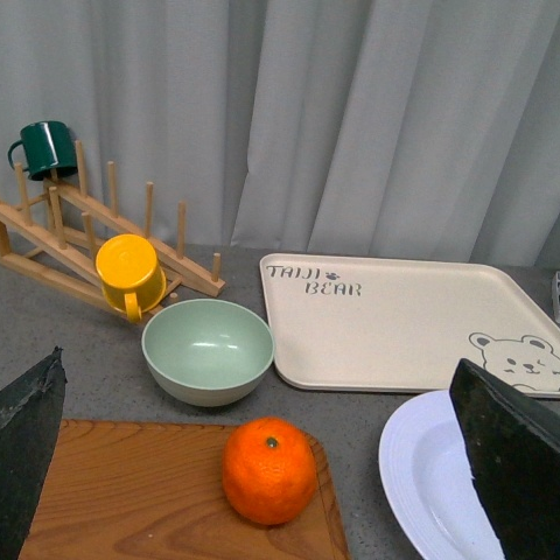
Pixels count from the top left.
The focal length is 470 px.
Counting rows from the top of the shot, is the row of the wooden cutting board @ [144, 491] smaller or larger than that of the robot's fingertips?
Larger

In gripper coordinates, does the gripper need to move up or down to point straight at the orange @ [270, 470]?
Down

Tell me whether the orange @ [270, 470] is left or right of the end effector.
Right

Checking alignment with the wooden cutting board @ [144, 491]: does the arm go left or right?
Left

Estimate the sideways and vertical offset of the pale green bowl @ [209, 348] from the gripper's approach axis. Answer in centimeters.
Left by 1.2 centimeters, then down by 25.9 centimeters

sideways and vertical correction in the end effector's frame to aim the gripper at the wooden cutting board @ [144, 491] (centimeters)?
Left by 6.6 centimeters, then down by 27.2 centimeters

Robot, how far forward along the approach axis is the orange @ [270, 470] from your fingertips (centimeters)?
14.6 centimeters

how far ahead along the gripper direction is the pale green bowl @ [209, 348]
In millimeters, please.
346 millimeters

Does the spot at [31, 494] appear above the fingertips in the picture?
No

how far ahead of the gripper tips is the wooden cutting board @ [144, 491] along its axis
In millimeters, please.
169 millimeters

